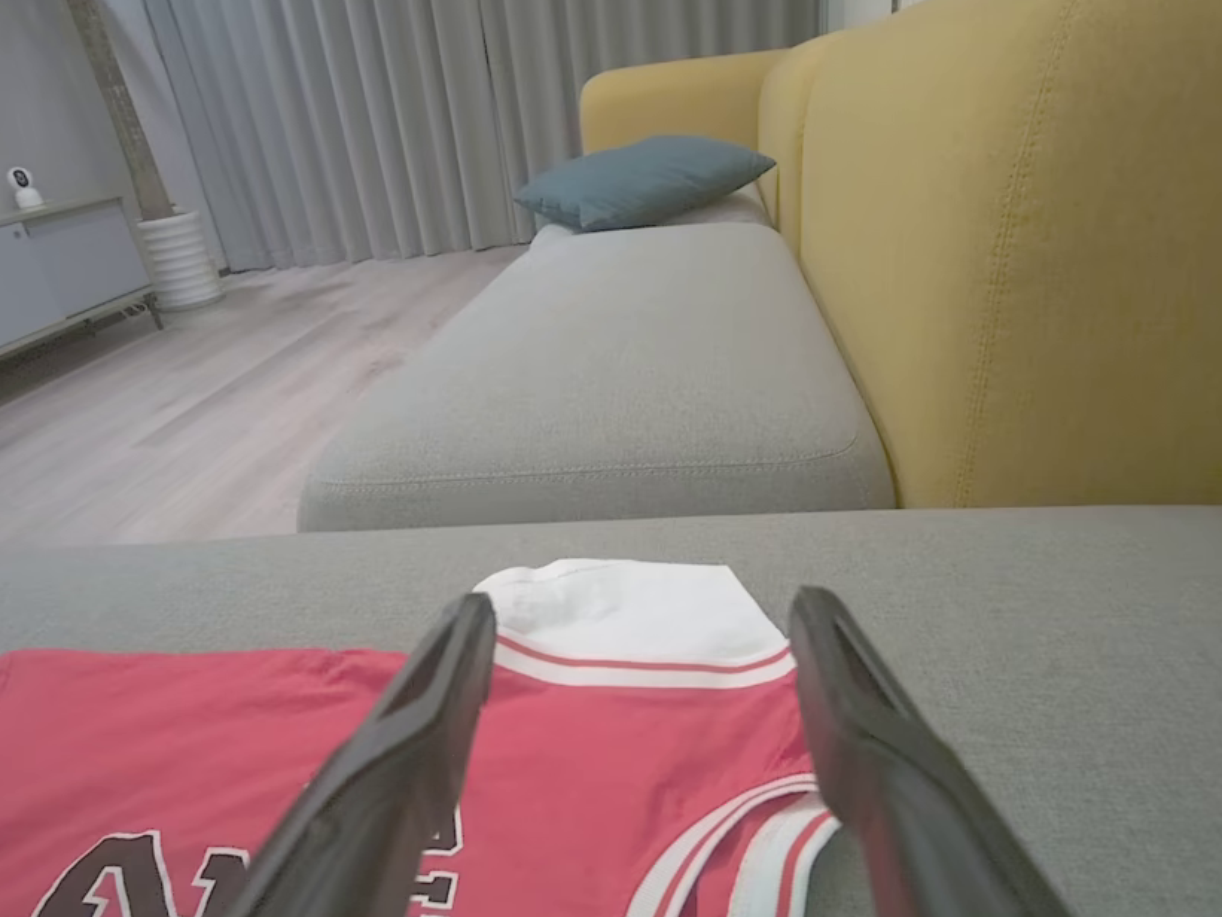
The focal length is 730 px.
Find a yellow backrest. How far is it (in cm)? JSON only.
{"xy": [1130, 163], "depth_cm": 42.7}
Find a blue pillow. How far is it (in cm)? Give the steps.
Pixel: (634, 185)
Endpoints: (536, 212), (755, 152)
Size in the image = √((755 - 536)² + (212 - 152)²) = 227 px
Real size ≈ 52.5 cm
Distance from the camera = focal length × real size / size in the image = 730 × 52.5 / 227 = 168.8 cm
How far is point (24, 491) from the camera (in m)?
1.608
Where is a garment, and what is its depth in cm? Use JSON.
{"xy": [32, 862], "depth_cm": 28.4}
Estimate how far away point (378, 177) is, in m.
3.526
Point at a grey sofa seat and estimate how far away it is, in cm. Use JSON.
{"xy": [634, 389], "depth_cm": 71.0}
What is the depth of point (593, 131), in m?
2.612
